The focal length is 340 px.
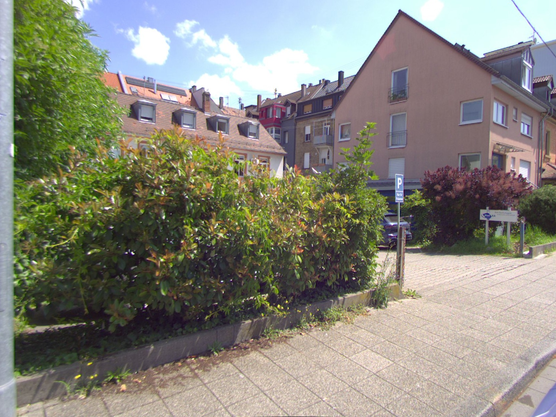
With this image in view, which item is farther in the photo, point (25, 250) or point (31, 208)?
point (31, 208)

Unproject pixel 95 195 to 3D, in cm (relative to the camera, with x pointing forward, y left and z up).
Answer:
(274, 140, 10)

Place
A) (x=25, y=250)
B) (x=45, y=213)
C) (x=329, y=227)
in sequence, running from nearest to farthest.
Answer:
1. (x=25, y=250)
2. (x=45, y=213)
3. (x=329, y=227)

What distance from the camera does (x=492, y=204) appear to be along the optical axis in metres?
10.2

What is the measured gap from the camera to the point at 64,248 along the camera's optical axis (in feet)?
8.60

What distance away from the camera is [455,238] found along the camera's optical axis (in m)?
11.2

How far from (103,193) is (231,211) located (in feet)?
3.29

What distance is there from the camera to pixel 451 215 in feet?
41.4

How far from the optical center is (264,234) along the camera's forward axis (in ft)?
9.83

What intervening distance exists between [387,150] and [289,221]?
66.2 feet

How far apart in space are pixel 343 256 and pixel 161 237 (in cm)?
893

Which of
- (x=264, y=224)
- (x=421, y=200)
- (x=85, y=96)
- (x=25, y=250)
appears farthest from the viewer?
(x=421, y=200)

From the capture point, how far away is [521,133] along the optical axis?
1970 centimetres

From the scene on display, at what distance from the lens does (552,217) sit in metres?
11.9

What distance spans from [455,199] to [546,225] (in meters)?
4.22

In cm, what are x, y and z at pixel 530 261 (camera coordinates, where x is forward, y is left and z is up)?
(795, -603, -122)

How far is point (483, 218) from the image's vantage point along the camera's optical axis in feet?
34.9

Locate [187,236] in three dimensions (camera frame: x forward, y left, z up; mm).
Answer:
(2699, 690, -209)

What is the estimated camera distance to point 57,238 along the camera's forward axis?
2404mm

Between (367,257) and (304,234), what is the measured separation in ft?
24.1

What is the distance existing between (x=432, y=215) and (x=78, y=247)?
12.1 m

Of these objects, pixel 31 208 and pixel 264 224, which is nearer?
pixel 31 208

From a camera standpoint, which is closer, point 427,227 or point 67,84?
point 67,84
